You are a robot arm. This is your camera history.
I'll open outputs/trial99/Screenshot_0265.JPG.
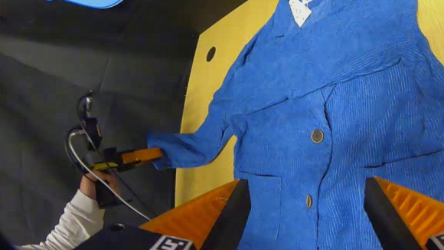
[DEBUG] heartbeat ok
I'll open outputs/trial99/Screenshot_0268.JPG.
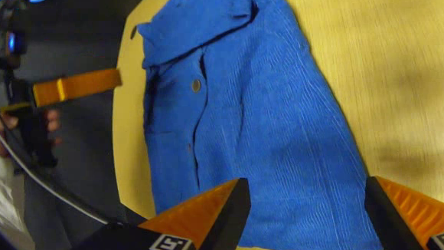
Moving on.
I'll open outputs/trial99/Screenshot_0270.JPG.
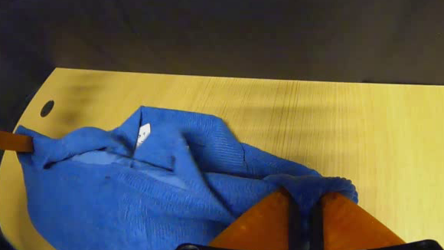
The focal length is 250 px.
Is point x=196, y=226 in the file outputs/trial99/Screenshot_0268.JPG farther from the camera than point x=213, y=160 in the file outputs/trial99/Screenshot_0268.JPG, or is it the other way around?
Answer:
Point x=213, y=160 in the file outputs/trial99/Screenshot_0268.JPG
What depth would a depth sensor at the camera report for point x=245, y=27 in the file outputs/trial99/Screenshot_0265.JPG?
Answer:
Approx. 60.7 centimeters
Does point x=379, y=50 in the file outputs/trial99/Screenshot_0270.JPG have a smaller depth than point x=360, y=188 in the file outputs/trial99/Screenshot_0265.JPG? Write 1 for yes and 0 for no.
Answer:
1
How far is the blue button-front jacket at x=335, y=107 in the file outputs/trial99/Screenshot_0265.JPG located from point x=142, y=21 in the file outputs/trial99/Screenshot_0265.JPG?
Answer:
Approx. 67.0 centimeters
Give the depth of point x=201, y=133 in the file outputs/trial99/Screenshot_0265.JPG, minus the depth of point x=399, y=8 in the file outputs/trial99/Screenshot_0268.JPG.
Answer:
51.1 centimeters
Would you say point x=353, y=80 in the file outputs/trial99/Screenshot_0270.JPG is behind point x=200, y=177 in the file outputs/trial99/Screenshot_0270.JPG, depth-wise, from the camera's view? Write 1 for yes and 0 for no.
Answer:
1
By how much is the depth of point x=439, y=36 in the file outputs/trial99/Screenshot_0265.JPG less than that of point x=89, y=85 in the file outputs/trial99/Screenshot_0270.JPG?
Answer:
29.1 centimeters
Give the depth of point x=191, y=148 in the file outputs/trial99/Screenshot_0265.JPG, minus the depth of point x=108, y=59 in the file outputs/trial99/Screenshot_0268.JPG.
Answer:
-23.5 centimeters
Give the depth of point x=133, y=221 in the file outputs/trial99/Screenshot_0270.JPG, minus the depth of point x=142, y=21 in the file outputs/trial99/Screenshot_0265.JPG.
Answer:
-49.8 centimeters
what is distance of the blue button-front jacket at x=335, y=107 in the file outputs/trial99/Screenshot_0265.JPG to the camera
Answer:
Approx. 32.6 centimeters
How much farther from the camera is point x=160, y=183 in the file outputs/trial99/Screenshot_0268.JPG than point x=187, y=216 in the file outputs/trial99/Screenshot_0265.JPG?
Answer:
34.0 centimeters
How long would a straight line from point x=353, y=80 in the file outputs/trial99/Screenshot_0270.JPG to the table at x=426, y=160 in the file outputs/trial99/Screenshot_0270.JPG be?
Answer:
Approx. 15.8 centimeters
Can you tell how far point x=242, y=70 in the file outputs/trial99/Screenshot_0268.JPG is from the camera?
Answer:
Approx. 30.6 centimeters
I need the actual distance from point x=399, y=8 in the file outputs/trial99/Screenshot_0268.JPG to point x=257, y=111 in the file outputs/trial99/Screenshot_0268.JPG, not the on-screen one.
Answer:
Approx. 20.3 centimeters
